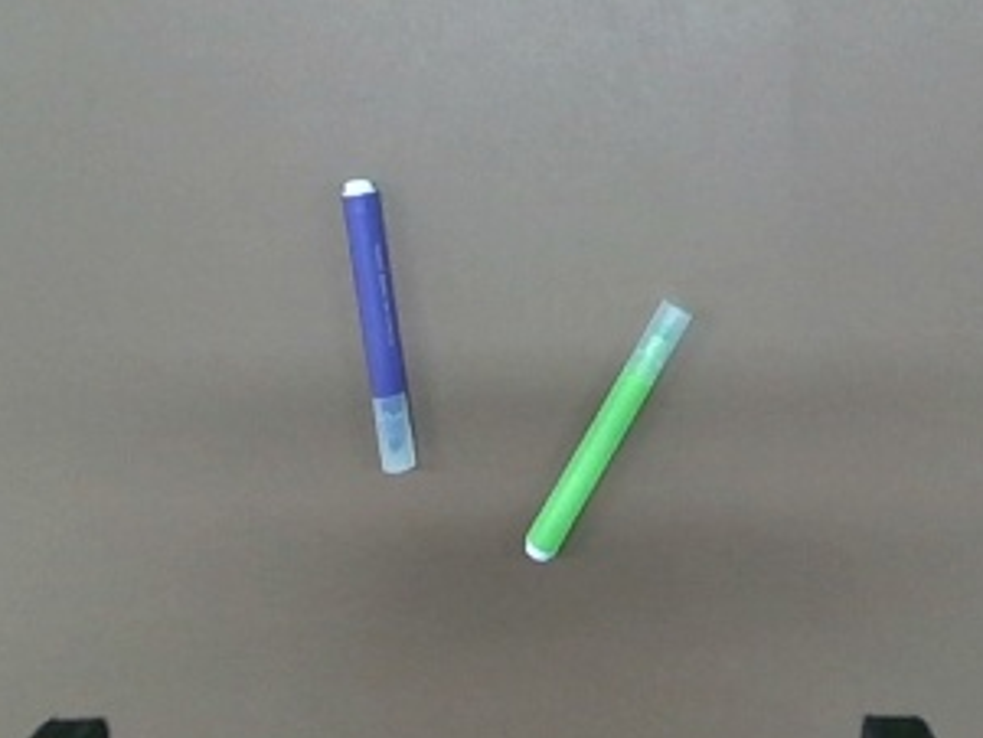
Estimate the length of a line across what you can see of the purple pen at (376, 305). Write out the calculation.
Physical size ≈ 13.2 cm
Endpoints: (358, 180), (400, 471)
Size in pixels = √((400 - 358)² + (471 - 180)²) = 294 px
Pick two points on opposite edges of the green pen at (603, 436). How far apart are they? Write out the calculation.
Physical size ≈ 13.1 cm
Endpoints: (532, 559), (679, 308)
Size in pixels = √((679 - 532)² + (559 - 308)²) = 291 px
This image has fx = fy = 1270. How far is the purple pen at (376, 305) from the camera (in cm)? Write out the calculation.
Distance from the camera = focal length × physical size / size in pixels = 1270 × 13.2 / 294 = 57.0 cm
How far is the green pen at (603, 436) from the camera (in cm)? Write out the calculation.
Distance from the camera = focal length × physical size / size in pixels = 1270 × 13.1 / 291 = 57.2 cm
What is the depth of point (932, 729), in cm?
58.2
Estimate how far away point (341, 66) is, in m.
0.555
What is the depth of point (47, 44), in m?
0.558
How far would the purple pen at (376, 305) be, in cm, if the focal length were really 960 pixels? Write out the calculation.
Distance from the camera = focal length × physical size / size in pixels = 960 × 13.2 / 294 = 43.1 cm
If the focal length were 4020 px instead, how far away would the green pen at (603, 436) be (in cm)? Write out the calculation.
Distance from the camera = focal length × physical size / size in pixels = 4020 × 13.1 / 291 = 181.0 cm
